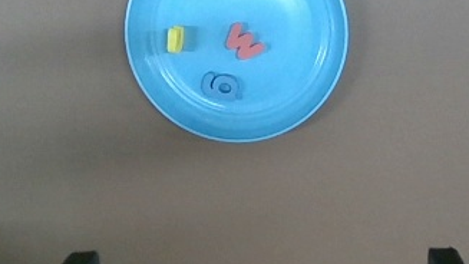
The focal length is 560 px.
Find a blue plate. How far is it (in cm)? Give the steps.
Location: (237, 17)
Endpoints: (125, 32), (347, 32)
Span in the image = 347 - 125 = 222 px
Real span: about 19.8 cm
Distance = focal length * real span / span in the image = 560 * 19.8 / 222 = 49.9 cm
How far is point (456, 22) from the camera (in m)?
0.515
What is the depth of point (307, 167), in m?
0.538
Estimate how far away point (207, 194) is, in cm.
54.3
